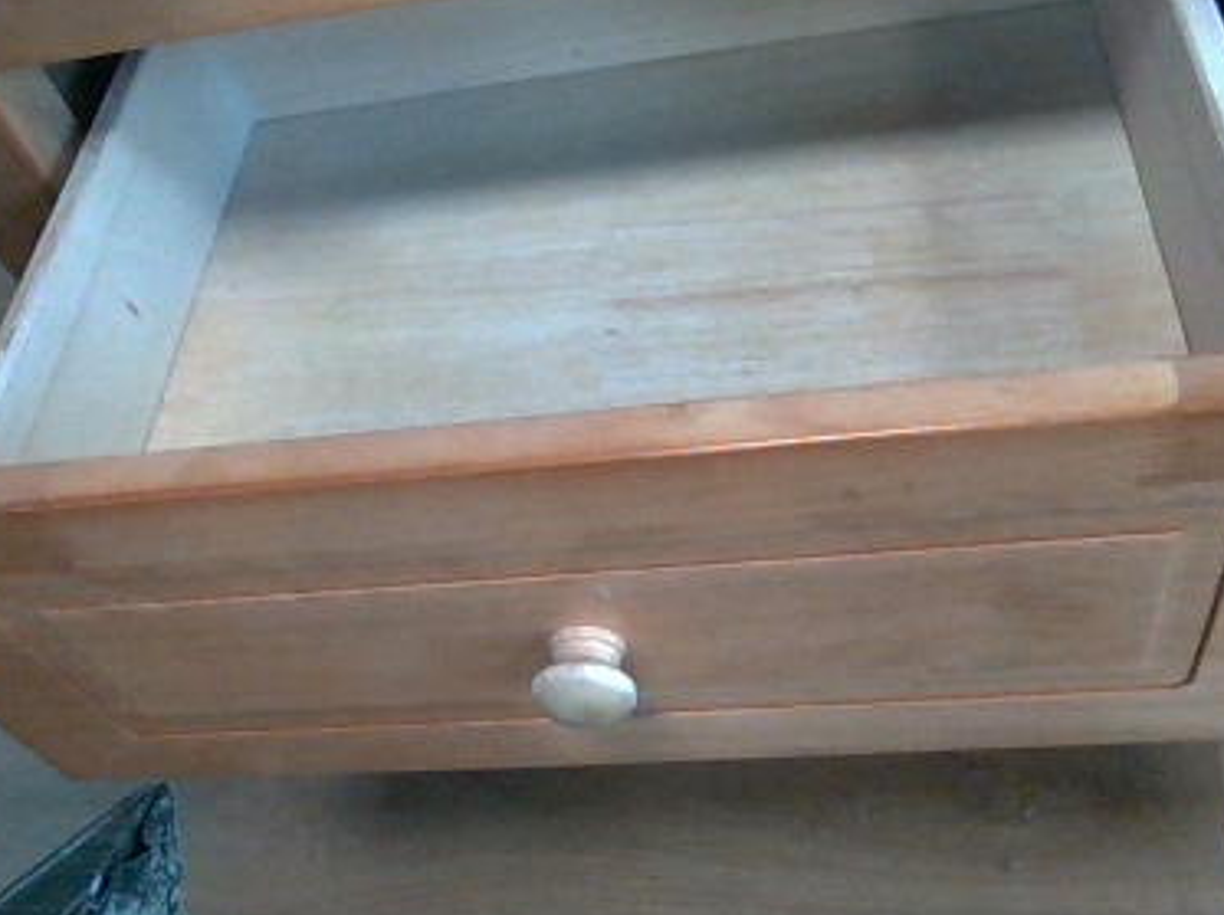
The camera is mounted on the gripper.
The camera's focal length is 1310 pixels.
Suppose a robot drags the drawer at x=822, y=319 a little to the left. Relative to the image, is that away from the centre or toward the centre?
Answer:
toward the centre
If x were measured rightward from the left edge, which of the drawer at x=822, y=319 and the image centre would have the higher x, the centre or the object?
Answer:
the object
